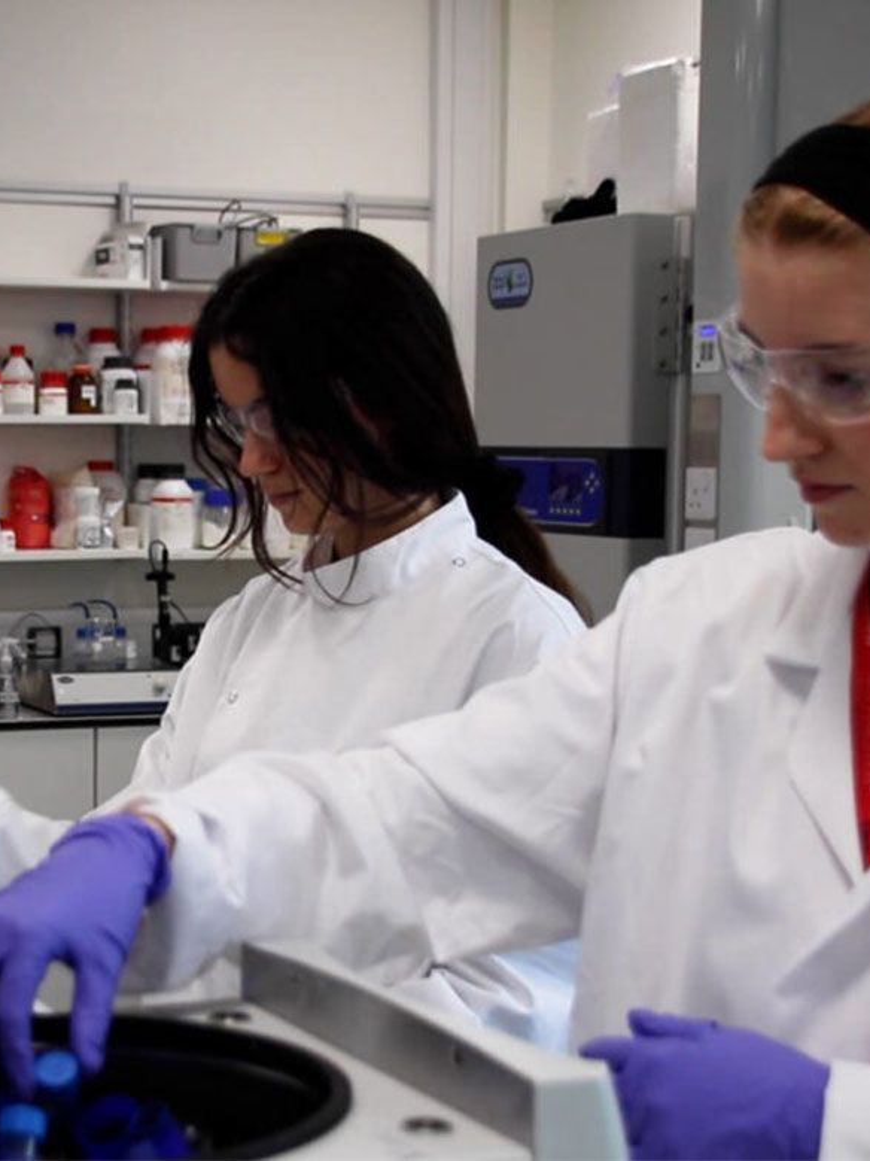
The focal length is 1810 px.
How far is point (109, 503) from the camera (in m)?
4.793
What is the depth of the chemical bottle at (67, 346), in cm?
479.7
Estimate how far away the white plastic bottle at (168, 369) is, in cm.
468.0
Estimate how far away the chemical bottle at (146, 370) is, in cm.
477.0
